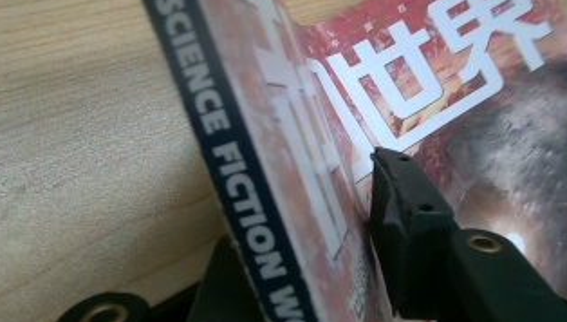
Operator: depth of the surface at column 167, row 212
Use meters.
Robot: Estimated at 0.107 m.
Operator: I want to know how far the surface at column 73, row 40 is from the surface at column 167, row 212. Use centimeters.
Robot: Close to 5.7 cm.
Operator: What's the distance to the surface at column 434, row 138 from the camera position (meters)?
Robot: The surface at column 434, row 138 sits about 0.135 m away.
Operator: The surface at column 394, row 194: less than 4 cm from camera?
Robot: No
